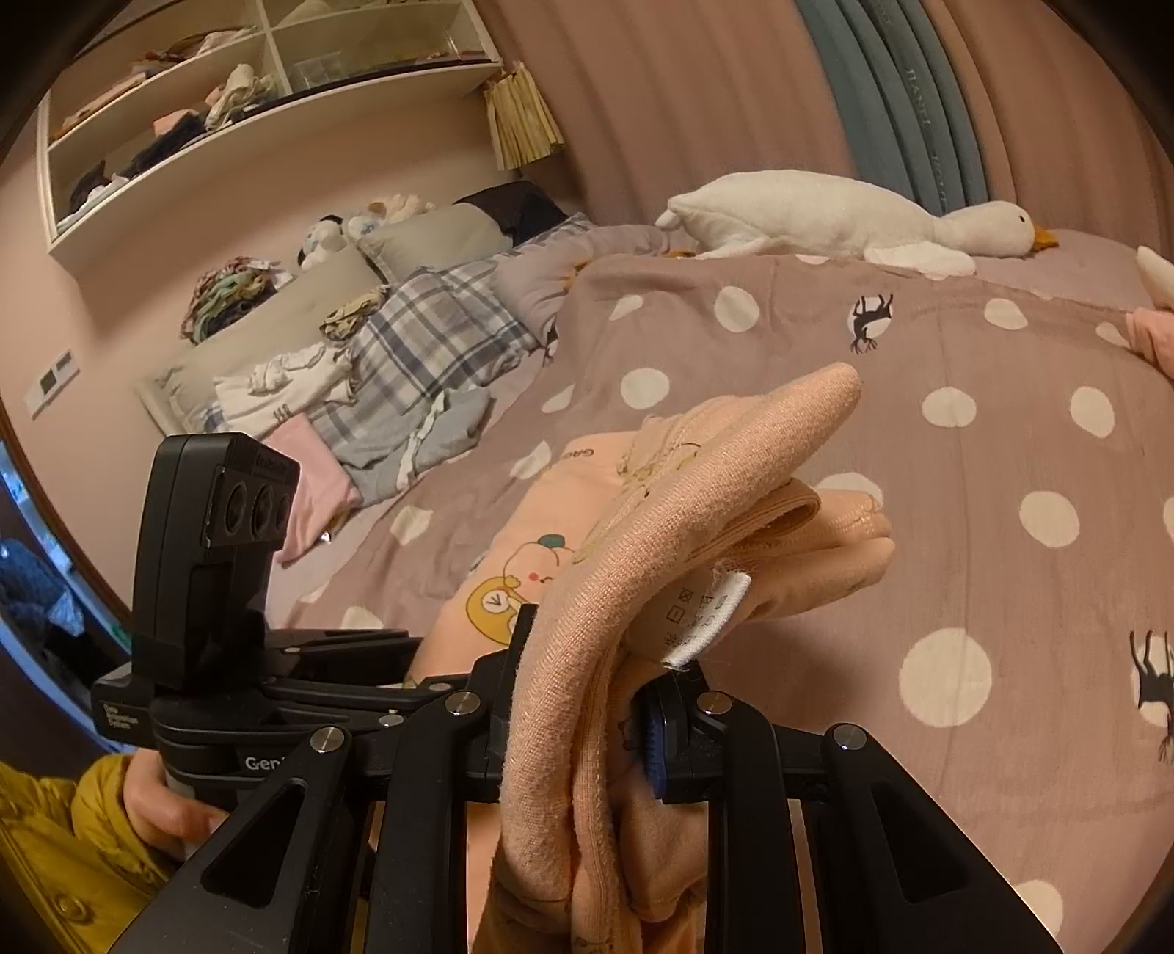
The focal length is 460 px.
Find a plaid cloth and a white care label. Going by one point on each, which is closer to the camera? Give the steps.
Plaid cloth: at (442, 332), depth ≈ 83.1 cm
White care label: at (679, 624), depth ≈ 8.7 cm
Comparison: 8.7 < 83.1
Closer to the camera: white care label
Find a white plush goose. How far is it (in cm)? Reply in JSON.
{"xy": [780, 210], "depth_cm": 57.1}
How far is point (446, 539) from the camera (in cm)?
49.7
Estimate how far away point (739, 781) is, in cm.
6.2
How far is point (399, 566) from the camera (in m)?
0.483
